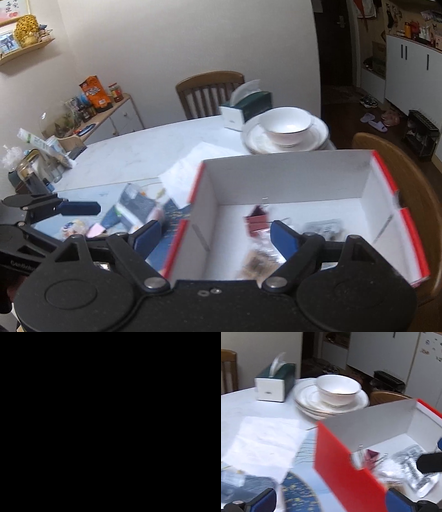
Question: Say whether the red-and-white cardboard box located at (352,479) is located less than 0.64 m from the camera that shot this.
Answer: Yes.

Question: please estimate depth for the pink binder clip located at (371,456)
Use m.
Answer: 0.357 m.

Question: When you look at this photo, can you tell me which of the two, the point at (229,430) or the point at (345,384), is positioned farther away from the camera that took it?
Answer: The point at (345,384).

Question: Depth difference? the point at (368,386) vs. the point at (243,439). Use m.
Answer: 2.167 m.

Question: How far does the point at (380,371) lie from the point of view of this shot? Use m.
Answer: 2.258 m.

Question: How far from the camera would you say the point at (256,358) is? Use m.
Answer: 1.197 m.

Question: Depth estimate for the point at (261,359), please. Use m.
Answer: 1.229 m.

Question: What's the distance between the red-and-white cardboard box located at (352,479) and the pink binder clip located at (371,456)? Use m.
Answer: 0.101 m.

